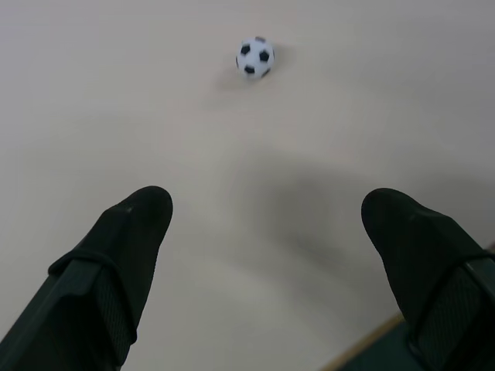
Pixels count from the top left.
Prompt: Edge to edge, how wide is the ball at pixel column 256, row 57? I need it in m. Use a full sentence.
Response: The ball at pixel column 256, row 57 is approximately 0.024 meters in width.

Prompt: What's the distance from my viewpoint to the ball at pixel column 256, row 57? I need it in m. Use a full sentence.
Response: Relative to the camera, the ball at pixel column 256, row 57 sits at a depth of 0.186 meters.

